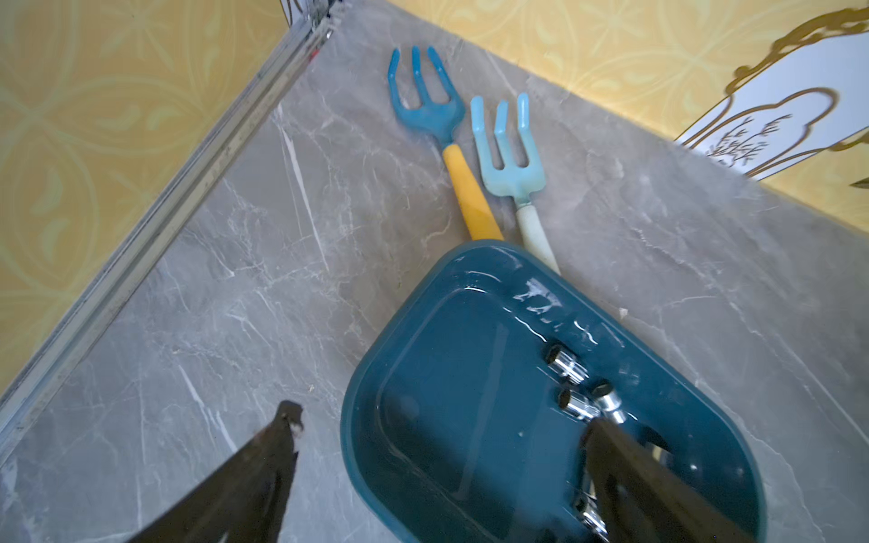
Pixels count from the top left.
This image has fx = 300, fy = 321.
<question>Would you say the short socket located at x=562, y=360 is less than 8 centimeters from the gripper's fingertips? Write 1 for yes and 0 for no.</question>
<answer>0</answer>
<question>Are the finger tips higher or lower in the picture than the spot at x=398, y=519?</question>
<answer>higher</answer>
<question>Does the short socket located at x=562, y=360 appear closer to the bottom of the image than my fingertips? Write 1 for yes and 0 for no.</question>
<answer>0</answer>
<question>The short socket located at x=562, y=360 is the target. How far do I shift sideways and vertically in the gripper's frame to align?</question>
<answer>10.0 centimeters right, 8.5 centimeters down</answer>
